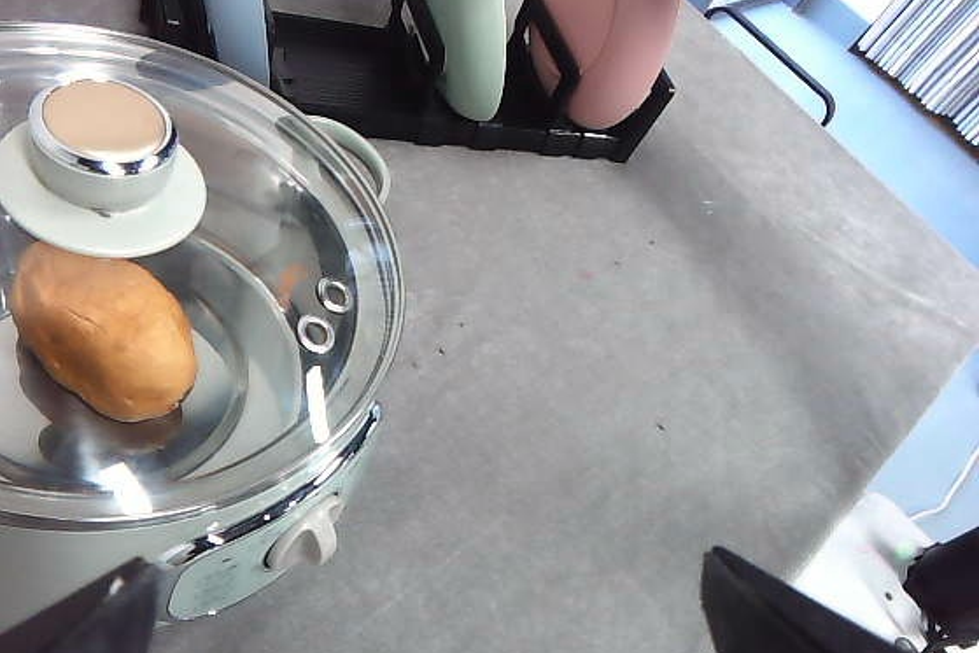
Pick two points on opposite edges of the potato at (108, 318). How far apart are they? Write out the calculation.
Physical size ≈ 6.3 cm
Edges: (62, 383), (145, 268)
Size in pixels = √((145 - 62)² + (383 - 268)²) = 142 px
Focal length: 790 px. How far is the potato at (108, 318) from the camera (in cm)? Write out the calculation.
Distance from the camera = focal length × physical size / size in pixels = 790 × 6.3 / 142 = 35.0 cm
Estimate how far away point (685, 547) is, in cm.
51.0
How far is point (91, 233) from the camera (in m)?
0.273
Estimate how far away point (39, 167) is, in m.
0.266
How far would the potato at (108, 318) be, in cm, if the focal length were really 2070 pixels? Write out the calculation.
Distance from the camera = focal length × physical size / size in pixels = 2070 × 6.3 / 142 = 91.8 cm
